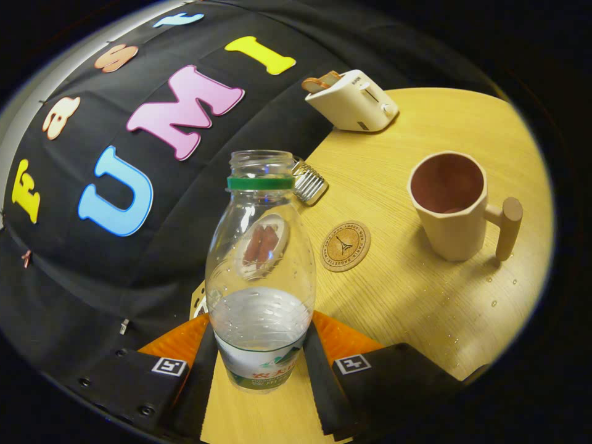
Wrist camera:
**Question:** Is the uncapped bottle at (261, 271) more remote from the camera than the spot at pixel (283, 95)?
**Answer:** No.

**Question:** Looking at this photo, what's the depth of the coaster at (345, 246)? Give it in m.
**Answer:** Approximately 0.325 meters.

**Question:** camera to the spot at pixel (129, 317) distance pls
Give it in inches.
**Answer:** Close to 23.8 inches.

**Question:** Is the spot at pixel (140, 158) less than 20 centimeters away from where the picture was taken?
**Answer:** No.

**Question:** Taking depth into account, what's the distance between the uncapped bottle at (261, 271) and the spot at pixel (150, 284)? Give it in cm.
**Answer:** Roughly 83.5 centimeters in a straight line.

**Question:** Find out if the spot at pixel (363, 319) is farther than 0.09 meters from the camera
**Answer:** Yes.

